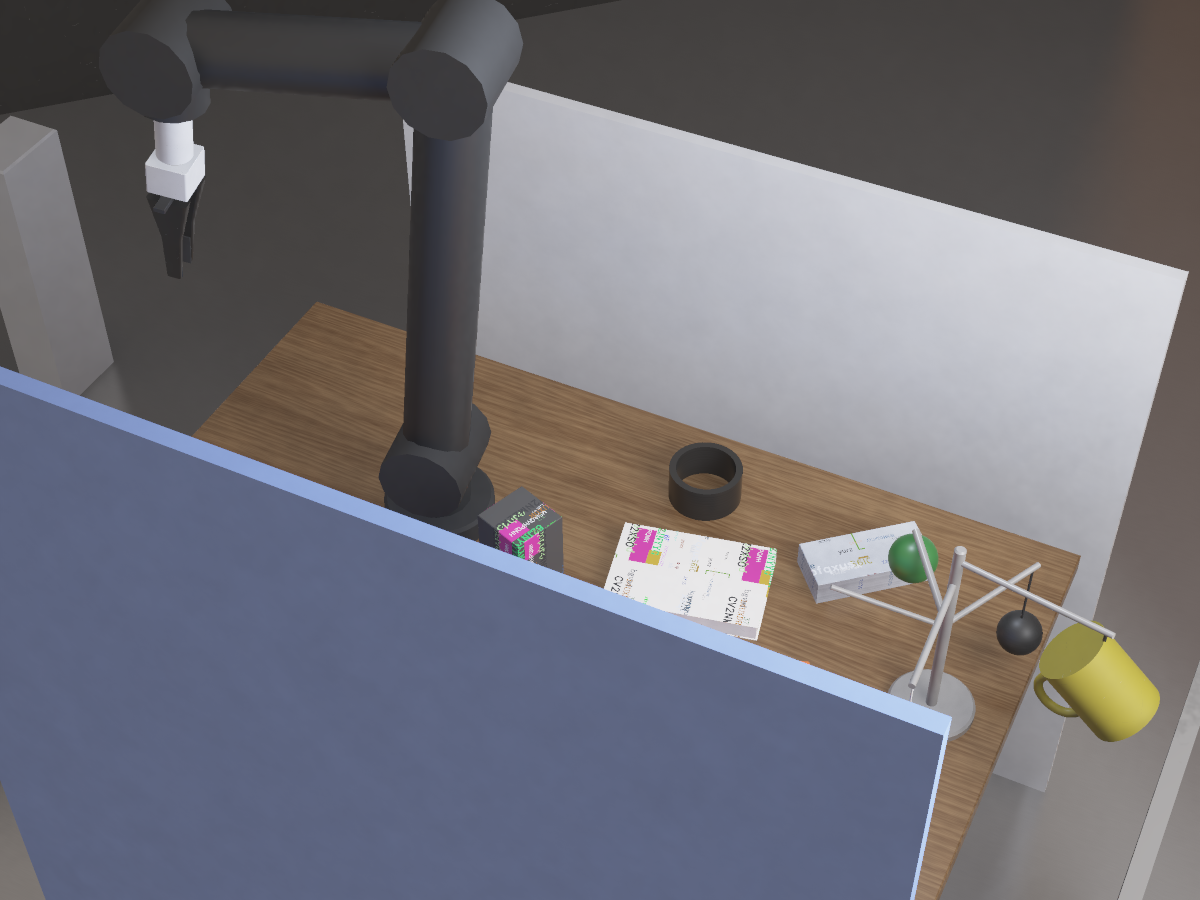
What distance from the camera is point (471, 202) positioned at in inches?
78.83

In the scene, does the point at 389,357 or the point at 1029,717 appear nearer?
the point at 389,357

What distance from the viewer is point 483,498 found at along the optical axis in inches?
93.28

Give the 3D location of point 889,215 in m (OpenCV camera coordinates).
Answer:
(0.382, -0.309, 2.498)

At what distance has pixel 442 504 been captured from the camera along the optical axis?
7.538 feet

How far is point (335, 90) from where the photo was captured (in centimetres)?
193.2

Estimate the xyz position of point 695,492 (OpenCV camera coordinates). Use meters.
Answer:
(0.119, 0.053, 2.357)

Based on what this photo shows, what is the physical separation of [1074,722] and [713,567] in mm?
1179

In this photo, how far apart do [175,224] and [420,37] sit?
43.7 centimetres

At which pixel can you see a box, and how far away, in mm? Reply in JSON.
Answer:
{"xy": [851, 562], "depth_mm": 2291}

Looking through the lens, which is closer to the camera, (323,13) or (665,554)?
(665,554)

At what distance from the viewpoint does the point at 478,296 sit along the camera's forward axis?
2.12 m

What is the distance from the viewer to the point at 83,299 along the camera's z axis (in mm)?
3714

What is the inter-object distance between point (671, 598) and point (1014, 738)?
103.0 cm

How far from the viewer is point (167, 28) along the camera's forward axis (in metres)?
1.94

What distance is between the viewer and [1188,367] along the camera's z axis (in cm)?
386.0

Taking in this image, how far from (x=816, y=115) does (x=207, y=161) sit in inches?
56.45

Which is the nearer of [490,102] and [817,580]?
[490,102]
